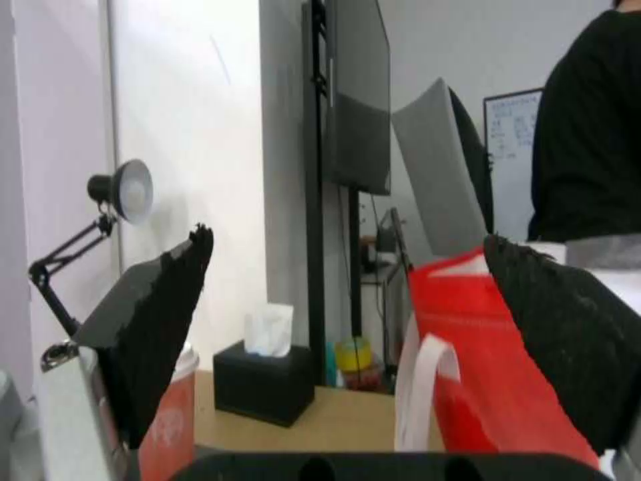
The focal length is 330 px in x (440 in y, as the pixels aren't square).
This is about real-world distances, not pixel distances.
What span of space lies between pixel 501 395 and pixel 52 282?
134.8 cm

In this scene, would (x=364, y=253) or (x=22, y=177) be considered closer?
(x=22, y=177)

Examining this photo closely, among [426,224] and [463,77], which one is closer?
[426,224]

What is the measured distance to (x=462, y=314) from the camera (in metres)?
0.240

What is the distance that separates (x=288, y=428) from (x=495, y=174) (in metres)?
2.448

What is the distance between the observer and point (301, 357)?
727 millimetres

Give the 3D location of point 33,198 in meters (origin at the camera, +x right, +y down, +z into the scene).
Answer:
(-1.011, -0.111, 1.129)

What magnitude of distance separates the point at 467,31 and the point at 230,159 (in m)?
2.632

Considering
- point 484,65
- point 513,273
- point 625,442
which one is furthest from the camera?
point 484,65

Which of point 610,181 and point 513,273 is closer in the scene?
point 513,273

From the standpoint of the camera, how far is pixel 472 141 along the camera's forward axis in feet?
5.442

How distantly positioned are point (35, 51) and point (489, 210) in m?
1.993

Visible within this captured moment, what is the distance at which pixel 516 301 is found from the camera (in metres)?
0.106

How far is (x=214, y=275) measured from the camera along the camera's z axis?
0.929 meters

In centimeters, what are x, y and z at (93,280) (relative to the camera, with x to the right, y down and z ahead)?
(-73.7, 9.7, 104.3)

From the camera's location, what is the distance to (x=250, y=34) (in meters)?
0.859

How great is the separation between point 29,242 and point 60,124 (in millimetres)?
346

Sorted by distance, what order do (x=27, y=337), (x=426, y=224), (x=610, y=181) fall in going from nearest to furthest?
(x=610, y=181)
(x=27, y=337)
(x=426, y=224)

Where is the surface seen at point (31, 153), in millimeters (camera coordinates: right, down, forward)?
(-1013, -226, 1123)

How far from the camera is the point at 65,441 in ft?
0.183

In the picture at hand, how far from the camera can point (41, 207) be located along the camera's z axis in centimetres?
111.9

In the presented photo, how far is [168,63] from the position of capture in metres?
0.956

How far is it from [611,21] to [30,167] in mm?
1848
